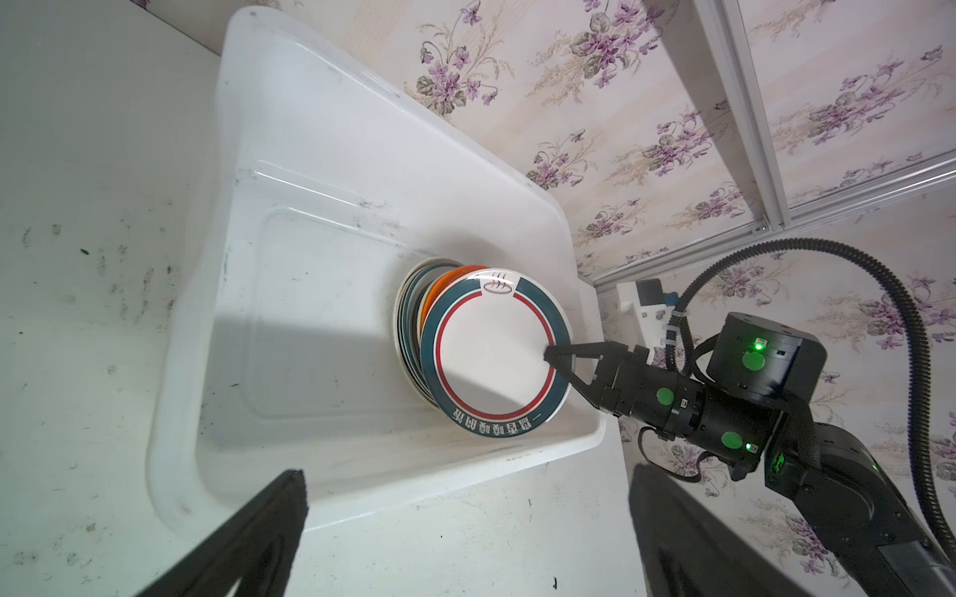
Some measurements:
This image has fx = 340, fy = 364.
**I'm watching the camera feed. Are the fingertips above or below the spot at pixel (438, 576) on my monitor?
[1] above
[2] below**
[1]

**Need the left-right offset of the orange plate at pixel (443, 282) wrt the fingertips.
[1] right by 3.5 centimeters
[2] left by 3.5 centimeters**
[2]

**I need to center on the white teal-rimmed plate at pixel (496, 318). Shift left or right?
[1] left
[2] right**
[2]

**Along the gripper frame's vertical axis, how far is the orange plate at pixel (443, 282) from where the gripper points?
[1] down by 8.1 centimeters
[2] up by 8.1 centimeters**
[1]

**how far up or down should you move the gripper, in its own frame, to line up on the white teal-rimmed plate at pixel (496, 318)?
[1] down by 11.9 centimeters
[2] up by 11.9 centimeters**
[1]

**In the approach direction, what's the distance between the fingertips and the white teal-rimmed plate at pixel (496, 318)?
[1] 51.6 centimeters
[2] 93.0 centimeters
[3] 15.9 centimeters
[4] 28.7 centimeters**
[4]

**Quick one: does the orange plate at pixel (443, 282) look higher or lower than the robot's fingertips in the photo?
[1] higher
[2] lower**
[1]

